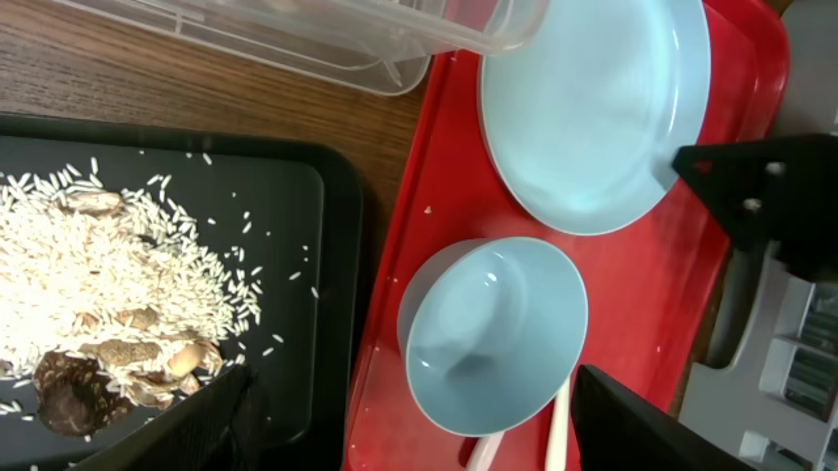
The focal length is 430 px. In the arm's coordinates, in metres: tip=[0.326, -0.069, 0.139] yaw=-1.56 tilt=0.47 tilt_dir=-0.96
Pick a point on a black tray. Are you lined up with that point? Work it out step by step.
Black tray: pixel (292, 181)
Where the gripper would land: (311, 247)
Offset right in the picture ≈ -0.008 m
Offset up in the picture ≈ 0.036 m
Picture right, in the arm's axes = (cos(yaw), sin(yaw)) = (cos(-1.56), sin(-1.56)) = (0.011, -1.000)
Picture up, in the arm's axes = (-sin(yaw), cos(yaw)) = (1.000, 0.011)
Move = offset right × picture right + offset up × picture up = -0.008 × (0.011, -1.000) + 0.036 × (1.000, 0.011) = (0.036, 0.008) m
Goal = tip + move = (0.326, -0.069) + (0.036, 0.008) = (0.362, -0.061) m
Distance to move = √(0.036² + 0.008²) = 0.037 m
Lined up (within 0.02 m)? 0.037 ≥ 0.02, so no
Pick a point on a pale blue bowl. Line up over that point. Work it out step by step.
Pale blue bowl: pixel (492, 309)
Where the gripper would land: (311, 247)
Offset right in the picture ≈ 0.116 m
Offset up in the picture ≈ -0.050 m
Picture right, in the arm's axes = (cos(yaw), sin(yaw)) = (cos(-1.56), sin(-1.56)) = (0.011, -1.000)
Picture up, in the arm's axes = (-sin(yaw), cos(yaw)) = (1.000, 0.011)
Move = offset right × picture right + offset up × picture up = 0.116 × (0.011, -1.000) + (-0.050) × (1.000, 0.011) = (-0.049, -0.117) m
Goal = tip + move = (0.326, -0.069) + (-0.049, -0.117) = (0.277, -0.186) m
Distance to move = √((-0.049)² + (-0.117)²) = 0.127 m
Lined up already (within 0.02 m)? 0.127 ≥ 0.02, so no
